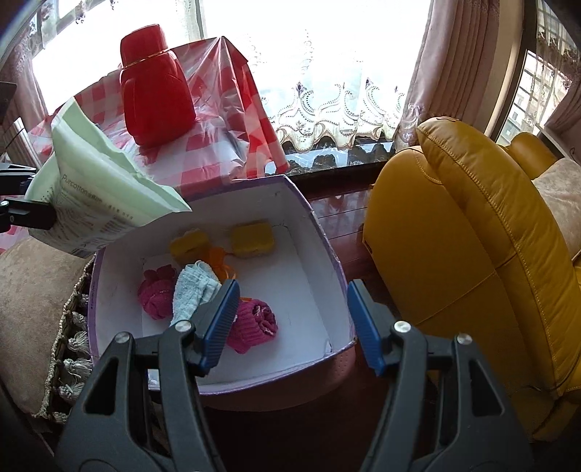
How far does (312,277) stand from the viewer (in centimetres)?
31.2

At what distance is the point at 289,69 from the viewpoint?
2.327 feet

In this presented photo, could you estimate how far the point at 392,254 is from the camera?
552mm

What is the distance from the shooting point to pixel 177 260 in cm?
32.0

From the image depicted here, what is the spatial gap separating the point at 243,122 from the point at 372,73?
2.727 ft

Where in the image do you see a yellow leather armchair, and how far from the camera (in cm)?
(472, 261), 29.2 cm

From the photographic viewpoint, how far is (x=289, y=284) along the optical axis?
33.0cm

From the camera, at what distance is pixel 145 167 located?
0.967 feet

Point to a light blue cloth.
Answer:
(194, 289)

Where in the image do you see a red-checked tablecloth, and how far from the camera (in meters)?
[225, 120], 0.334 meters

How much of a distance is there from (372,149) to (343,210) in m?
0.47

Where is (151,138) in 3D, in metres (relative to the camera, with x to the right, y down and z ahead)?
(-0.250, -0.155, 0.313)

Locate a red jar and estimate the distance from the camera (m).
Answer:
(154, 87), 0.252 m

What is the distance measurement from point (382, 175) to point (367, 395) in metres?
0.69

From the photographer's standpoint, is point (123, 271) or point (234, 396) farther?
point (123, 271)

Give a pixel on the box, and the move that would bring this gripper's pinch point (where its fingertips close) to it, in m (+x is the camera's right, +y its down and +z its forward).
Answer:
[320, 232], offset (0.029, -0.029, 0.126)

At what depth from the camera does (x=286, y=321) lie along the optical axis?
29.7 centimetres

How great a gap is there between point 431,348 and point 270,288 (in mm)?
282

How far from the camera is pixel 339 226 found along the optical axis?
101.1 centimetres

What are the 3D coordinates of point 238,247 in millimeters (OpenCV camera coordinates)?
(-86, 33, 338)

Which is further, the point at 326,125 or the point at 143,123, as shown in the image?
the point at 326,125

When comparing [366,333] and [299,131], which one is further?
[299,131]
